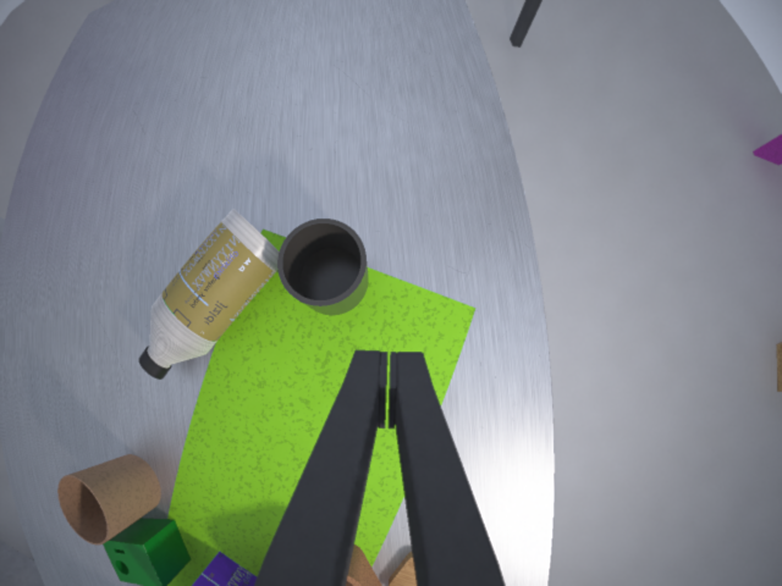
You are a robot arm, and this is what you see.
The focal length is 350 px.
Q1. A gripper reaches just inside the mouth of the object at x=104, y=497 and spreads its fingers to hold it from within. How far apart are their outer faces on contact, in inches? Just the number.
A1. 2.6

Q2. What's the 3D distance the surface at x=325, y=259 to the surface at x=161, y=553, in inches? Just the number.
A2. 13.3

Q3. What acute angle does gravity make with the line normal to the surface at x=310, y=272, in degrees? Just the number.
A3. 0

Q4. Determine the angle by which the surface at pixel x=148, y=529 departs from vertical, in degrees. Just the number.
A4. 0

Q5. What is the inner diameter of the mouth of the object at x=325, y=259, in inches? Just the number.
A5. 2.2

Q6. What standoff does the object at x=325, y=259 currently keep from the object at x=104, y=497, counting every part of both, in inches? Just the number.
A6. 9.7

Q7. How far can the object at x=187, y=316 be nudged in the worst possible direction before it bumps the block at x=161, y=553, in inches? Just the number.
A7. 6.3

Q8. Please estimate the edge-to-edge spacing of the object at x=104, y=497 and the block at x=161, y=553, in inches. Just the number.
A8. 0.4

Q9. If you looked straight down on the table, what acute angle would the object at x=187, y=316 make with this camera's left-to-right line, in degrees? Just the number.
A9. 49

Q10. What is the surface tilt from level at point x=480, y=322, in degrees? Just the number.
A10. 0

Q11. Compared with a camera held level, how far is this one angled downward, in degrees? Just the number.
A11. 81

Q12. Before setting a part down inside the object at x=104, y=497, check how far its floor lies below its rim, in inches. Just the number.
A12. 3.6

